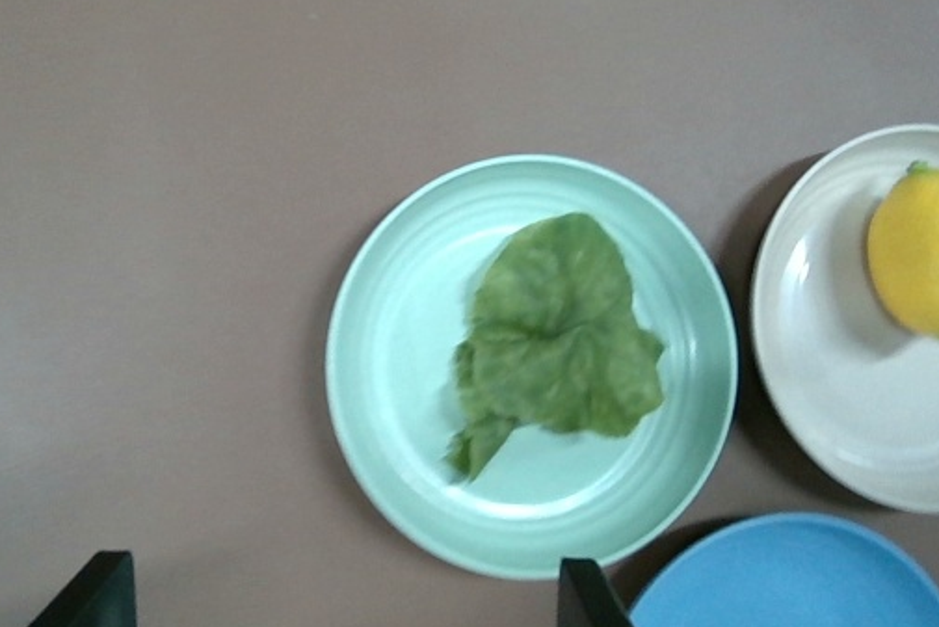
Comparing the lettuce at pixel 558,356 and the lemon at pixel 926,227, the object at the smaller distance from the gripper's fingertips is the lettuce.
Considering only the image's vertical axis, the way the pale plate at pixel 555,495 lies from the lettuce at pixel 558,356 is down.
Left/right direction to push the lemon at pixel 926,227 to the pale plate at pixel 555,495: left.
